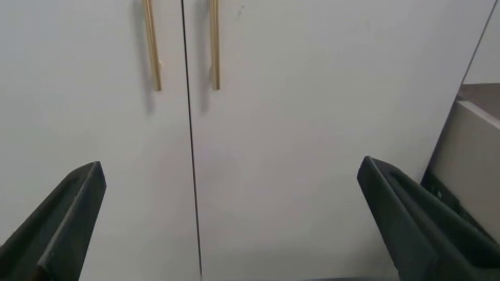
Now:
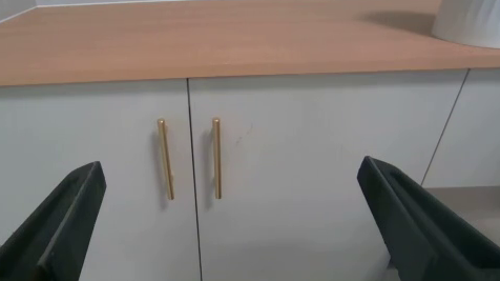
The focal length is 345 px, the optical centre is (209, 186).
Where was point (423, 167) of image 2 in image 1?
[469, 53]
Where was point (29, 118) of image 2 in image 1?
out of view
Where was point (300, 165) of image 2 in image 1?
[316, 49]
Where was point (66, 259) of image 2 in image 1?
on the gripper
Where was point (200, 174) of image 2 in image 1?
[193, 60]
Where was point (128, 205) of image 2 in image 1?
[108, 106]
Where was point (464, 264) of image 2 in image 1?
on the gripper
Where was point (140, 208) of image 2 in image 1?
[122, 111]
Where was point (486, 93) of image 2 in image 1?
out of view
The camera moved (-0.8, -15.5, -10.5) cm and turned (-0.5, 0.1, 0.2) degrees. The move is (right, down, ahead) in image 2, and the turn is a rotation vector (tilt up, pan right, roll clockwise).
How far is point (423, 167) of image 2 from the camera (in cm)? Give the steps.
Same point in image 1: (469, 53)
Lens distortion: small
With the camera's turn undone = (469, 53) rotated by (0.5, -0.1, -0.2) degrees = (468, 49)
Parallax in y = 49 − 167 = -118 px
Pixels from centre = 49 − 186 = -137 px
Depth = (focal length × move down − pixels from centre × move ahead) ÷ parallax = (345 × (-15.5) − (-137) × (-10.5)) ÷ (-118) = (-5347.5 − 1438.5) ÷ (-118) = -6786 ÷ (-118) = 57.5 cm
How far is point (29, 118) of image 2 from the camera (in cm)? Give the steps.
Same point in image 1: out of view, so can't triangulate
Estimated depth ≈ 49.7 cm
